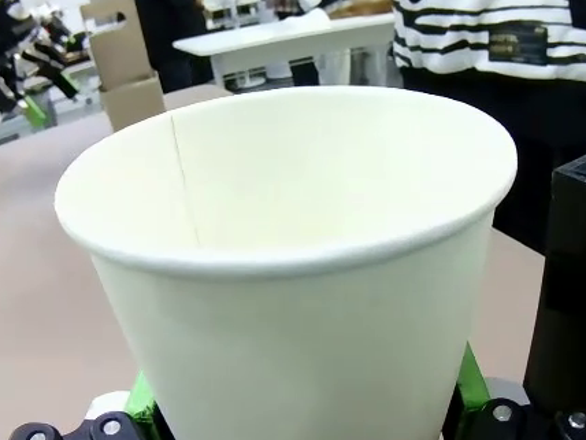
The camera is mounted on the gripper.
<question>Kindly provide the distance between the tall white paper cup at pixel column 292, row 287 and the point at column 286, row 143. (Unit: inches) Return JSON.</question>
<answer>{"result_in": 3.3}</answer>
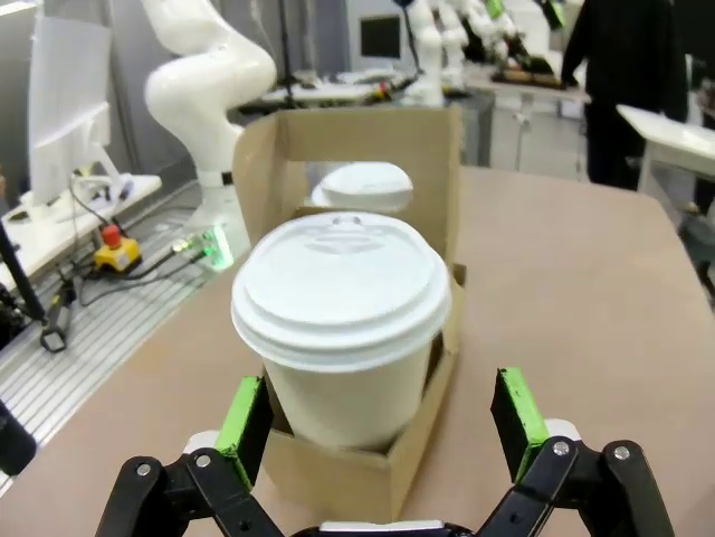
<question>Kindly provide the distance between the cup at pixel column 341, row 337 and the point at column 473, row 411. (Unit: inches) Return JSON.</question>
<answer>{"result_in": 8.0}</answer>
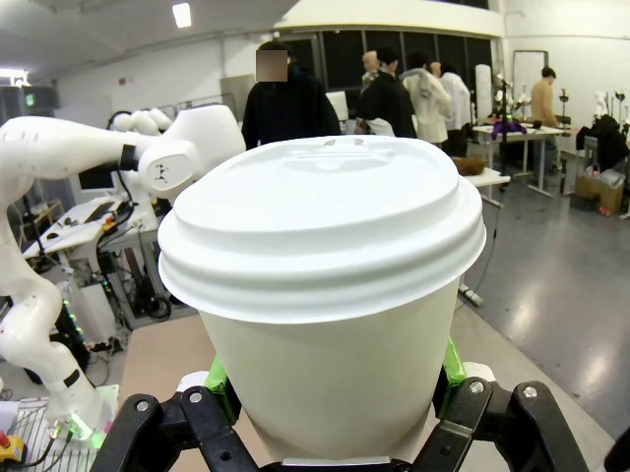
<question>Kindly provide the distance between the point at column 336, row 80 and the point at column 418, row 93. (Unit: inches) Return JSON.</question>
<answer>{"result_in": 137.7}</answer>
